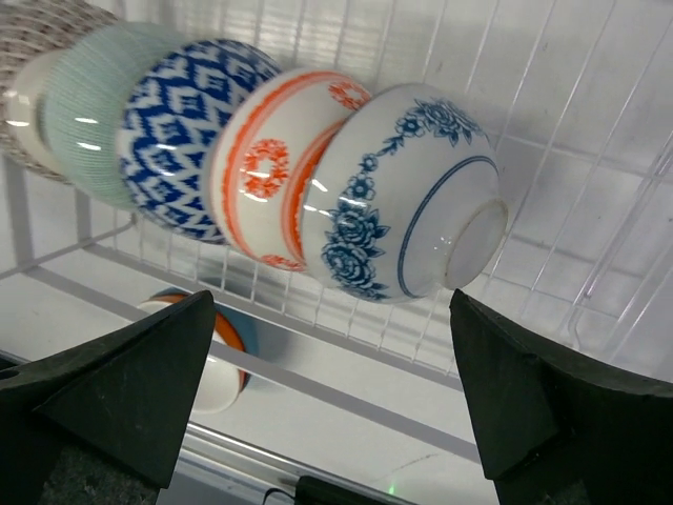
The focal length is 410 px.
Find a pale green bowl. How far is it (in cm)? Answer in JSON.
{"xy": [92, 81], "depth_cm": 19.9}
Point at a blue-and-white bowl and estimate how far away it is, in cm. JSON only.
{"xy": [179, 107], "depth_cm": 18.9}
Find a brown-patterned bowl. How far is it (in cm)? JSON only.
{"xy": [36, 26], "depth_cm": 21.7}
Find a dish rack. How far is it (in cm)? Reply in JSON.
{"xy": [566, 81], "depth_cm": 25.0}
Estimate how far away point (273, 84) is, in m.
0.191
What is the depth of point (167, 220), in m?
0.216
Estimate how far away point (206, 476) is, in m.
0.501
